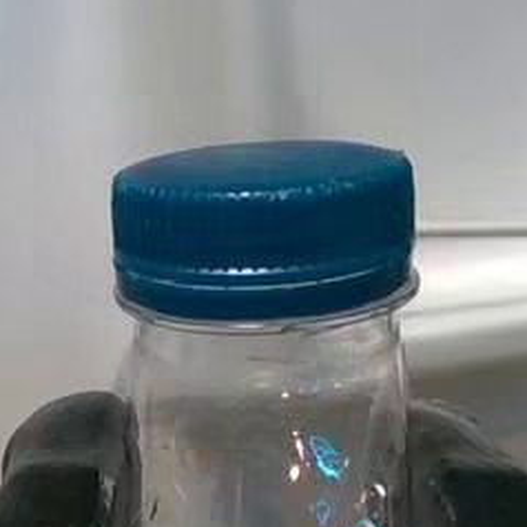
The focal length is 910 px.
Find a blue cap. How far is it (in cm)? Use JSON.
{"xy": [262, 226], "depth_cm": 7.4}
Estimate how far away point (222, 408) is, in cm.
8.6
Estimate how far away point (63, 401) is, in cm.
9.7
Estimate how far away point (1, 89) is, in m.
0.173
